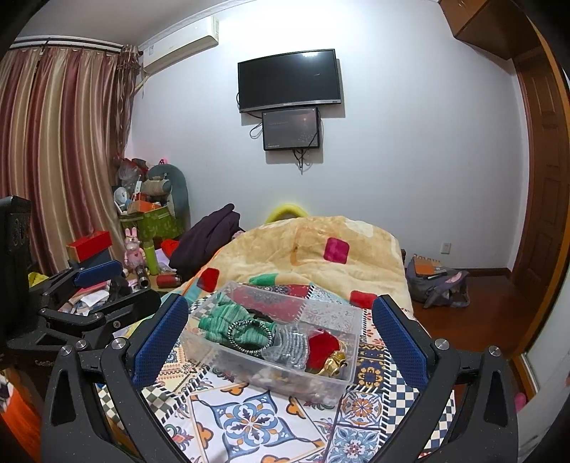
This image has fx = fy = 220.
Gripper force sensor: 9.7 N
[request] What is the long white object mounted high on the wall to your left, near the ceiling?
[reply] It is an air conditioner.
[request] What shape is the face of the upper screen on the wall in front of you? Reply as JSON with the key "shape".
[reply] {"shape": "rectangle"}
[request] Guess how far the shiny gold bell-like ornament at pixel (333, 363) is from the lens. (Unit: inches)
[reply] The camera is 9.5 inches from the shiny gold bell-like ornament at pixel (333, 363).
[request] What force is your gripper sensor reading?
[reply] My gripper force sensor reads 9.7 N.
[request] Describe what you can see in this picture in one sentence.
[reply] Black gripper fingers with blue pads reach over a patterned surface holding a clear bin of assorted items, in a room with striped curtains, two wall-mounted screens and a wooden door.
